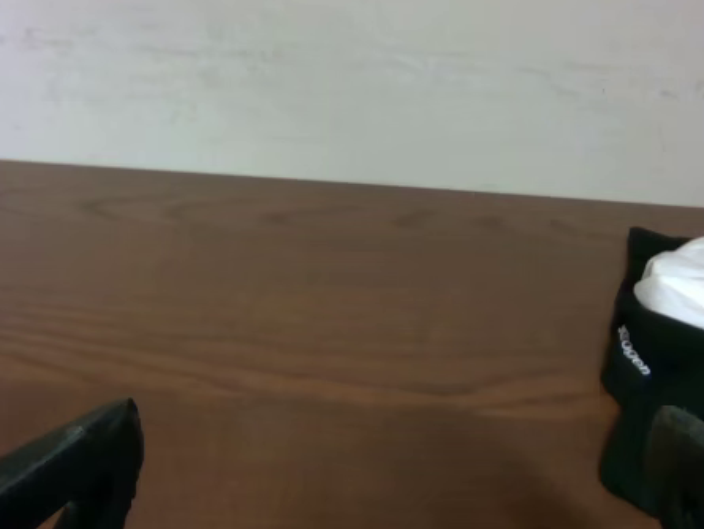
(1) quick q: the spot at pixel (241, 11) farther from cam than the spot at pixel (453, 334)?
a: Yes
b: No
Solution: a
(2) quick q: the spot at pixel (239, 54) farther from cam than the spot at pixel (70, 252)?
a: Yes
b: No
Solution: a
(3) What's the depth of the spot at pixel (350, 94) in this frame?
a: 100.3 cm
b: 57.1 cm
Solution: b
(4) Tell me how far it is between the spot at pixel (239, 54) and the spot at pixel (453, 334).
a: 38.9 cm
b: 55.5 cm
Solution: a
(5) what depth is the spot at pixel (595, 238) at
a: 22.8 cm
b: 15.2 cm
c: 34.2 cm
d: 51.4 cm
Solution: d
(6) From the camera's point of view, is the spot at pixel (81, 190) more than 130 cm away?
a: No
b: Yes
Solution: a
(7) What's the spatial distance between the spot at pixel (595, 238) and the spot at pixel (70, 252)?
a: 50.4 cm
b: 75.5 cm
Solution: a
